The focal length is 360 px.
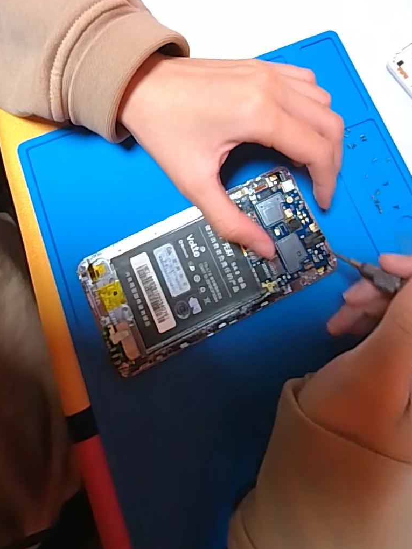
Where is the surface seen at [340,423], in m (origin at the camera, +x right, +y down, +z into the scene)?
(0.055, 0.052, 0.173)

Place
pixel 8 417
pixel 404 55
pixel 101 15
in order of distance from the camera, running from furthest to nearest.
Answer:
pixel 8 417 > pixel 404 55 > pixel 101 15

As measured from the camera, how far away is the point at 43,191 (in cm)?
23.0

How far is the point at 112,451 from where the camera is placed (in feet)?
0.806

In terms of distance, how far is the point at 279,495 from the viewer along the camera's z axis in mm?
198

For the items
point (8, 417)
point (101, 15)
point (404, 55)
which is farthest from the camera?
point (8, 417)

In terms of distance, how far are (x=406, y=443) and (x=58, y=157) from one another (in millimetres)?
227

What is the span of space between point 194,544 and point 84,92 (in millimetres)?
243

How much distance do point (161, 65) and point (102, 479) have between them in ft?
0.758

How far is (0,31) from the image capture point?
0.184 meters

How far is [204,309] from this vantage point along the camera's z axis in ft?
0.748

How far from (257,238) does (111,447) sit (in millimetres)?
146

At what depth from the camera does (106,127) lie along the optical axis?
0.185 m

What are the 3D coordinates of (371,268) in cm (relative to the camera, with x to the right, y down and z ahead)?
(7.9, -0.8, 17.8)

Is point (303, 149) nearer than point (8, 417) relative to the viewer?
Yes

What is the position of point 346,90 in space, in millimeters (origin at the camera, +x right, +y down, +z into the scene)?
(95, -125, 214)

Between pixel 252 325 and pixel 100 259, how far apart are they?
98 millimetres

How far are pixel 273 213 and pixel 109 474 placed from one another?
0.172 metres

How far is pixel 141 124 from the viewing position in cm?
17.8

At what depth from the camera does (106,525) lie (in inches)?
9.87

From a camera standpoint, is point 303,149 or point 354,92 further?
point 354,92

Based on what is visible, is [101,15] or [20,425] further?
[20,425]

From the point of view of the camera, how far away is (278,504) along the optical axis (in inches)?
7.78
